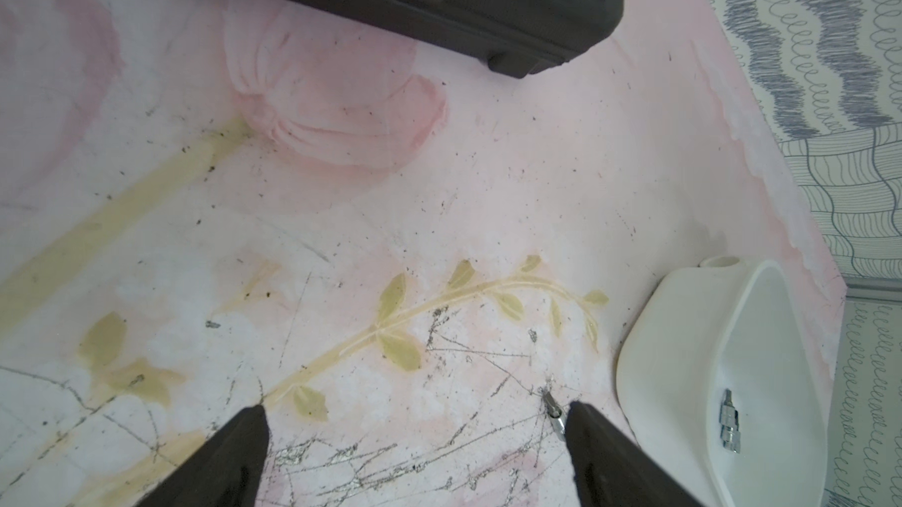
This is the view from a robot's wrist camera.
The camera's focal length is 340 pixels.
1. Vertically, in the gripper's view, how far is the black tool case @ (517, 4) from the jaws' center line?
4.2 inches up
2. The black tool case @ (517, 4): still ahead of the fingertips after they advance 6 inches in the direction they face? True or false?
false
3. What's the lateral misalignment of the black tool case @ (517, 4) relative to the jaws?
1.7 inches right
